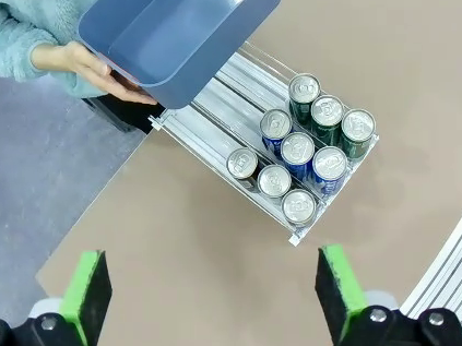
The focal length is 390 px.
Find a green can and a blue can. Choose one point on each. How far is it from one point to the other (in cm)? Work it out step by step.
Green can: at (358, 121), depth ~ 56.5 cm
Blue can: at (297, 145), depth ~ 57.9 cm
Offset across the image ~ 10.0 cm
Depth offset = 57.9 - 56.5 = 1.4 cm
Total distance = sqrt(offset across the image**2 + depth offset**2) = sqrt(10.0**2 + 1.4**2) = 10.1 cm
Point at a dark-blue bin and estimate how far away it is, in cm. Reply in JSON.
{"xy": [174, 18], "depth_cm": 61.1}
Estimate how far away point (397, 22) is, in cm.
74.4
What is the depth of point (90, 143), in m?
1.89
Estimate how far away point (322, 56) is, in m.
0.76
